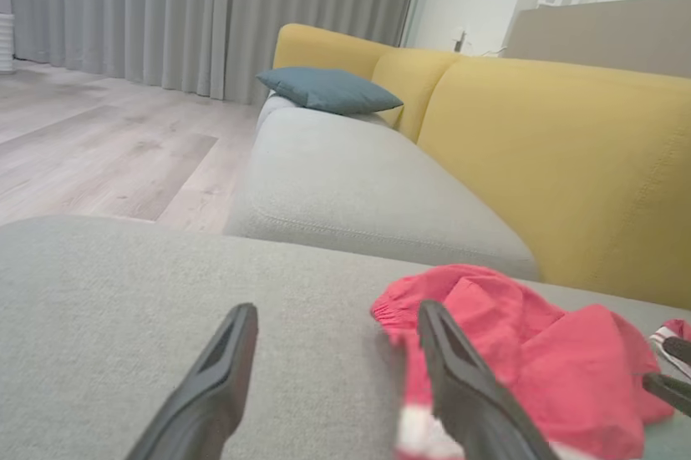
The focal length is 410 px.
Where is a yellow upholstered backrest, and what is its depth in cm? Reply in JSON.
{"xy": [633, 166], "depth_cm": 62.6}
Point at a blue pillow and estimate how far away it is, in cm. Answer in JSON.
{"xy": [329, 91], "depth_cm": 161.3}
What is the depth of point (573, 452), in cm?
21.6
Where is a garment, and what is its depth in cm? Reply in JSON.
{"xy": [571, 358], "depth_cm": 27.8}
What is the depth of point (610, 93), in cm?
71.3
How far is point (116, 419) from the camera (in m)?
0.225
